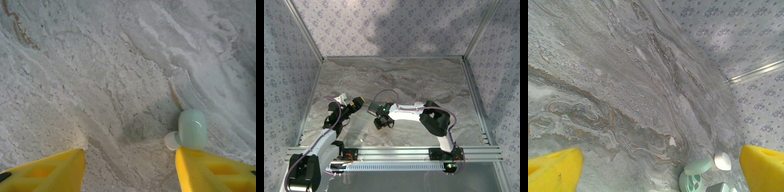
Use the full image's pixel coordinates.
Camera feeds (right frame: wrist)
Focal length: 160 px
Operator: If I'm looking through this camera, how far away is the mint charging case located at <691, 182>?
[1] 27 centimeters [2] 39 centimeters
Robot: 1
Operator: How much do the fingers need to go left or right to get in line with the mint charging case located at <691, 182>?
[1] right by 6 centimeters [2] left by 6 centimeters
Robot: 1
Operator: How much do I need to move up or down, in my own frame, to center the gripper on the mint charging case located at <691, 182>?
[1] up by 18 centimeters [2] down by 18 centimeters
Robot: 2
